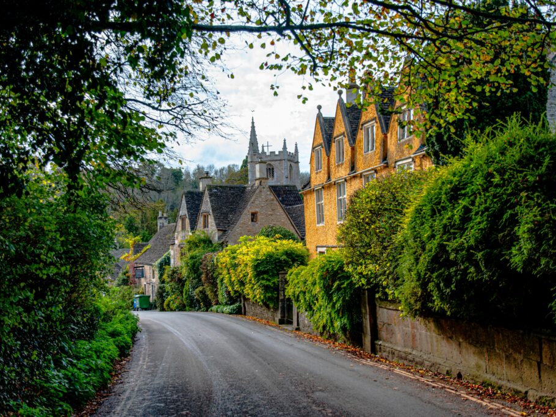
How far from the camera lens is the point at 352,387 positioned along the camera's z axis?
996 centimetres

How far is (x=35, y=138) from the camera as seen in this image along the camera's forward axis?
560 cm

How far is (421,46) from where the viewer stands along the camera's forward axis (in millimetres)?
8226

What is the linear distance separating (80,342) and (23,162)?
6.85 metres

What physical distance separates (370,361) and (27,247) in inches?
369

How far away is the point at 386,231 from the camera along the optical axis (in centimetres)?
1380

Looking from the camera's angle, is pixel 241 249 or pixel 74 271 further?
pixel 241 249

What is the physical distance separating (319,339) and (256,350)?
3366 mm

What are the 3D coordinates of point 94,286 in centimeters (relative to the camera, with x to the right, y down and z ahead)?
(-377, 160, 1073)

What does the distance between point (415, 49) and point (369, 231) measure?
22.3 ft

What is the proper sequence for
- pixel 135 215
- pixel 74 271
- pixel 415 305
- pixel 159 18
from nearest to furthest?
1. pixel 159 18
2. pixel 135 215
3. pixel 74 271
4. pixel 415 305

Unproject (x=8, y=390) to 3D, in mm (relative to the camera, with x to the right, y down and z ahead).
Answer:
(-3316, 2236, 6414)

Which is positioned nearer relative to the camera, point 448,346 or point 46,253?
point 46,253

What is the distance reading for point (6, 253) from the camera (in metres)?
6.27

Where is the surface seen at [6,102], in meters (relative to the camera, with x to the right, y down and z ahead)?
(-3.27, -1.28, 6.29)

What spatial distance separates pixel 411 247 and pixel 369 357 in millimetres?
3989

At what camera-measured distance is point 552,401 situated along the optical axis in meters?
8.20

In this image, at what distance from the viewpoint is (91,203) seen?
364 inches

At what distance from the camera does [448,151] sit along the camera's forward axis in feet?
61.6

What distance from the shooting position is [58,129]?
5.33 m

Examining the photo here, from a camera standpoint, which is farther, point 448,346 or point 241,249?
point 241,249

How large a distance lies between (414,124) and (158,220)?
7048 centimetres

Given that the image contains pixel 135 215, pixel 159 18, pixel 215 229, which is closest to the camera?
pixel 159 18
